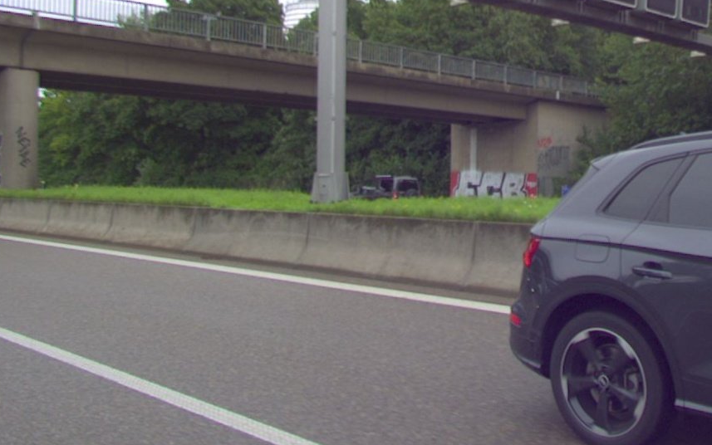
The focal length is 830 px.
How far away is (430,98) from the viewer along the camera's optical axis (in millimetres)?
40889

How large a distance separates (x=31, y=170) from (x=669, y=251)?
28.7 metres

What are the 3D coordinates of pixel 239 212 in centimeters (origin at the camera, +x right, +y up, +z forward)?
(-183, 16, 1423)

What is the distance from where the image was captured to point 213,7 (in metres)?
77.5

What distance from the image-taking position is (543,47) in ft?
186

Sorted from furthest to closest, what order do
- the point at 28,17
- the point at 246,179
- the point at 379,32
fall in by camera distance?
the point at 246,179 → the point at 379,32 → the point at 28,17

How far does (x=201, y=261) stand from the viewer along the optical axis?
46.5 feet

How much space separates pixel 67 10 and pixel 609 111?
2704cm

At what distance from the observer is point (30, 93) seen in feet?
97.4

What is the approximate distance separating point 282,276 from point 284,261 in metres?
0.53

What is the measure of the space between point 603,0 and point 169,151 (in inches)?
2661

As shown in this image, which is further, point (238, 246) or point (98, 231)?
point (98, 231)

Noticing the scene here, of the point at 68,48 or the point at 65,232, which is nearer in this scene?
the point at 65,232

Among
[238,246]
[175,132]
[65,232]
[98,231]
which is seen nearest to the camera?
[238,246]

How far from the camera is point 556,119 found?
45.6 metres

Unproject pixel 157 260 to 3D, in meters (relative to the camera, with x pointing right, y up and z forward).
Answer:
(-3.22, -0.58, 14.85)

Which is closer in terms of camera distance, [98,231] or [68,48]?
[98,231]

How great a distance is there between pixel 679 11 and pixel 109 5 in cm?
1956

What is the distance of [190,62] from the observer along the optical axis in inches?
1309

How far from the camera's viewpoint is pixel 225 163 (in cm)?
7864

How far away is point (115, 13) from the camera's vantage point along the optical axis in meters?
30.5

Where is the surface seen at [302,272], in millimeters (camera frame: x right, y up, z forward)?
(-700, -677, 12119)

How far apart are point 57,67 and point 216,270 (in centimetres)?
2035
